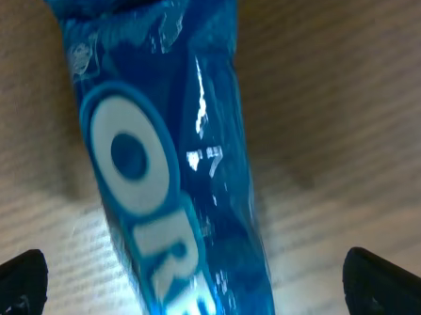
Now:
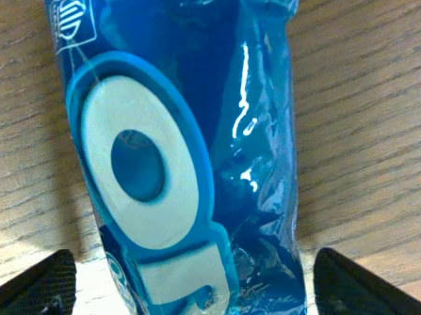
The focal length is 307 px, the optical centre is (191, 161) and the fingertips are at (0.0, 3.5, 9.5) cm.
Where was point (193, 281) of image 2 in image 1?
[170, 239]
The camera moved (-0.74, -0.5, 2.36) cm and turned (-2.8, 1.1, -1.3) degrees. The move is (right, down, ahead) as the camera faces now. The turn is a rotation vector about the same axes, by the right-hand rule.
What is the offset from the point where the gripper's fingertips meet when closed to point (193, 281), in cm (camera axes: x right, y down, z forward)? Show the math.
In image 1: (170, 239)
Lens distortion: small
Corrected for the turn = (170, 239) rotated by (2.8, -1.1, 1.3) degrees = (163, 223)
Shift in y = 223 − 281 = -58 px
Pixels from centre = 223 − 161 = 62 px
Depth = (focal length × move down − pixels from centre × move ahead) / shift = (307 × (-0.5) − 62 × 2.36) / (-58) = (-153.5 − 146.32) / (-58) = -299.82 / (-58) = 5.2 cm
Right of the camera = (x − centre x) × depth / focal length = (193 − 191) × 5.2 / 307 = 0.0 cm
Down from the camera = (y − centre y) × depth / focal length = (281 − 161) × 5.2 / 307 = 2.0 cm
From the fingertips = (right, down, depth) − fingertips = (0.0, 2.0, 5.2) − (0.0, 3.5, 9.5) = (0.0, -1.5, -4.3) cm
Between the fingers? no
